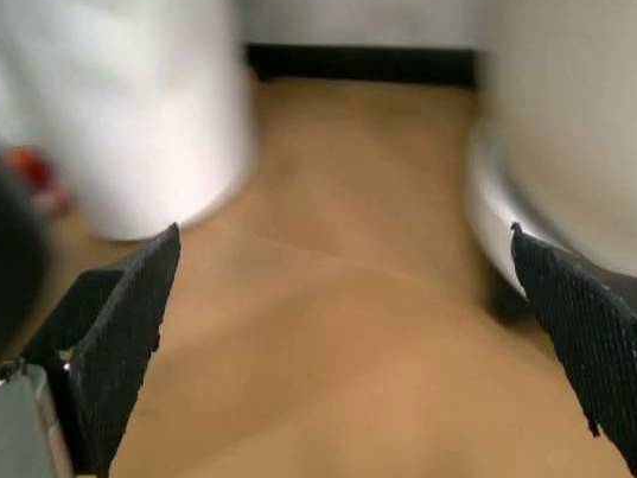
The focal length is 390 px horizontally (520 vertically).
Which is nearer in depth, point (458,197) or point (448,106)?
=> Of point (458,197) and point (448,106), nearest the camera position is point (458,197).
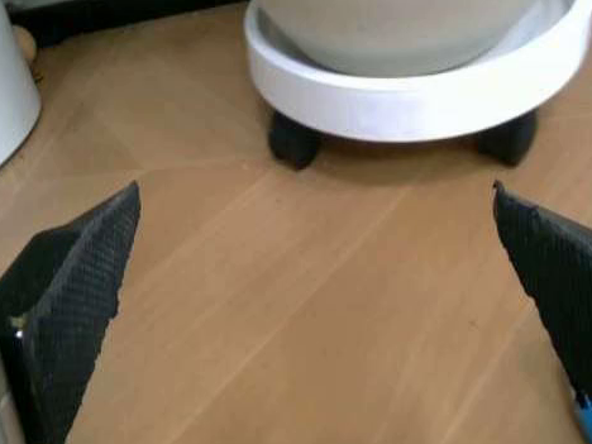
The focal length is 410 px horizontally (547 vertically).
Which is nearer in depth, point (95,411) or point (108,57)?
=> Of point (95,411) and point (108,57), nearest the camera position is point (95,411).
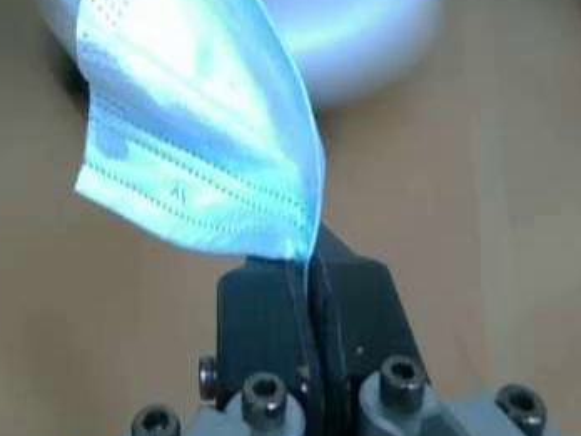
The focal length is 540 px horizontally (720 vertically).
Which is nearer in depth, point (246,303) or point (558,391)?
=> Of point (246,303) and point (558,391), nearest the camera position is point (246,303).
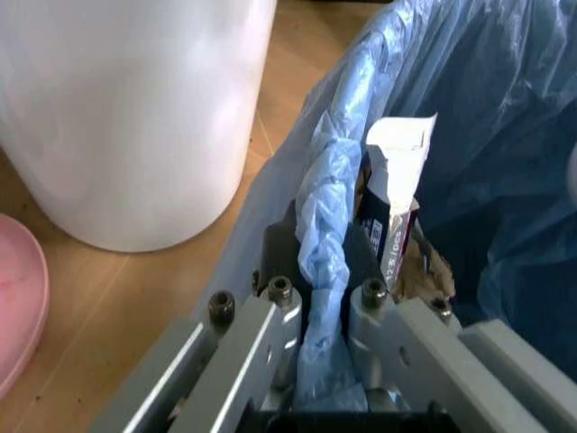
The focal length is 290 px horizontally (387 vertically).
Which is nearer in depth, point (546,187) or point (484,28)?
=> Of point (546,187) and point (484,28), nearest the camera position is point (484,28).
